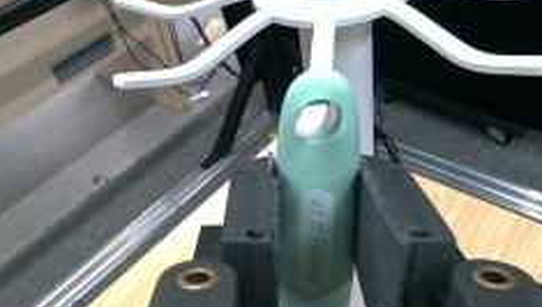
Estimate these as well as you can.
Compute the norm of the vector from the surface at (167, 206) to the surface at (63, 24). In cm, please. Round it. Spell it out.
Fifty-nine centimetres.
What's the camera's distance to the surface at (146, 227), in cm? Round it. Spell it out.
One hundred forty-three centimetres.
Compute the depth of the surface at (139, 68) in camera coordinates. In cm, please. Round it. Spell it out.
One hundred seventy-eight centimetres.
